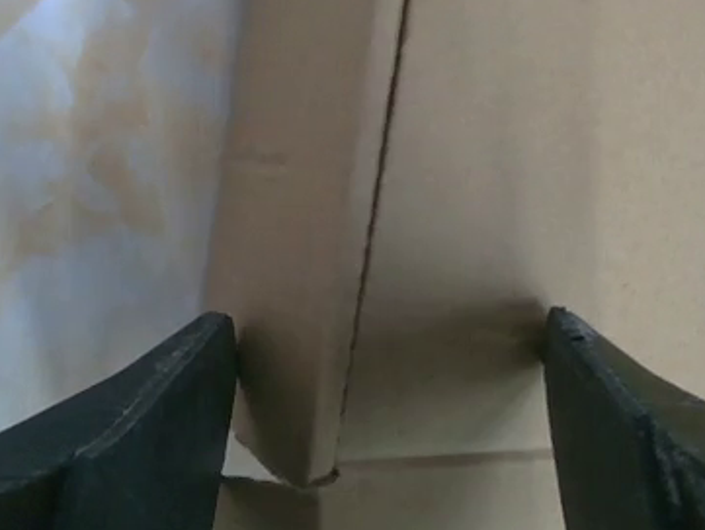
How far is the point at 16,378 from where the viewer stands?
0.16 meters

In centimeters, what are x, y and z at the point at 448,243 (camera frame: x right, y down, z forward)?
(1.8, -0.4, 14.1)

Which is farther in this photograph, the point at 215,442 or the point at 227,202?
the point at 227,202

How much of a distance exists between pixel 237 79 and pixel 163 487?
0.308 feet

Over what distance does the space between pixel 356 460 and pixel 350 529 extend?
1.3cm

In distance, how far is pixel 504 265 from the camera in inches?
5.80

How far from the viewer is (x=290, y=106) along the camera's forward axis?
14.8cm

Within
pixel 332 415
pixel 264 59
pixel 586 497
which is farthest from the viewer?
pixel 264 59

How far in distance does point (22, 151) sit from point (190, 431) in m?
0.07

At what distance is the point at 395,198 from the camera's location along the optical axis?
0.13 meters

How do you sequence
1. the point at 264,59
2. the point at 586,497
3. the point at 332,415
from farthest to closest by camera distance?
the point at 264,59
the point at 332,415
the point at 586,497

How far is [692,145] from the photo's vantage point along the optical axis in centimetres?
17.0

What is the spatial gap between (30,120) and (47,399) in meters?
0.06

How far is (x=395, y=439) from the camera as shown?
0.462 ft

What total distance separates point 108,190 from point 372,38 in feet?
0.22

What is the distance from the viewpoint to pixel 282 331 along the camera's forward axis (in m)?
0.14

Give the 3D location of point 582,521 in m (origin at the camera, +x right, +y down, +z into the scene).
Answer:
(0.036, 0.039, 0.118)

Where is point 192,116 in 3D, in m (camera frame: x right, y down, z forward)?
(-0.035, -0.032, 0.165)

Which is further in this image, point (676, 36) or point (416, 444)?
point (676, 36)

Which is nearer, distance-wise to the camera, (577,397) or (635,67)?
(577,397)

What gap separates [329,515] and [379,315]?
36 millimetres

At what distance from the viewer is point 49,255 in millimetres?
156

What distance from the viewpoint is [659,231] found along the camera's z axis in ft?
0.55
